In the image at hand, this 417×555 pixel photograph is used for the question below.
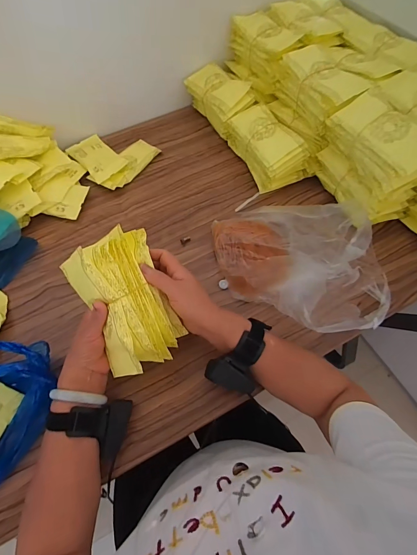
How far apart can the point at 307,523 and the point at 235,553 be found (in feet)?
0.23

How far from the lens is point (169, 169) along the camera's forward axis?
27.25 inches

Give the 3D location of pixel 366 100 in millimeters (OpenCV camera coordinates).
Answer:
(267, -301, 504)

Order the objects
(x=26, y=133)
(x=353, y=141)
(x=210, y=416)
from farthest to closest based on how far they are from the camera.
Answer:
1. (x=26, y=133)
2. (x=353, y=141)
3. (x=210, y=416)

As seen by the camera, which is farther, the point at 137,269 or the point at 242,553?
the point at 137,269

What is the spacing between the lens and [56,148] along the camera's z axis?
67.3cm

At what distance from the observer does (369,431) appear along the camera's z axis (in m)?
0.35

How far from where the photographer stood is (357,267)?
541 millimetres

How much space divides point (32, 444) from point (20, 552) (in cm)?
12.1

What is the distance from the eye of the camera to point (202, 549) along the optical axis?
277 millimetres

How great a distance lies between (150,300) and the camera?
0.40 metres

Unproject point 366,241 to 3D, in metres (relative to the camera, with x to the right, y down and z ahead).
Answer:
(0.276, -0.063, 0.521)

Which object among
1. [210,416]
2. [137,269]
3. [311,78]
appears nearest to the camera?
[137,269]

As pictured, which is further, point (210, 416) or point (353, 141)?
point (353, 141)

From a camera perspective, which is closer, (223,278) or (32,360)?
(32,360)

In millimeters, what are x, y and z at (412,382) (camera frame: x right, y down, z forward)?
(796, 411, 1165)

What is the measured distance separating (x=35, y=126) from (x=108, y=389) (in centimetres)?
57.9

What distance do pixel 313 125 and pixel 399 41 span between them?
0.24 m

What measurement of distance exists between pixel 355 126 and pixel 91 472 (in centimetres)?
65.1

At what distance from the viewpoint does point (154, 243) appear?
592mm

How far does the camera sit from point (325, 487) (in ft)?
0.92

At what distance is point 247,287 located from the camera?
472mm

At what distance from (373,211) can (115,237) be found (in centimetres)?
43.9
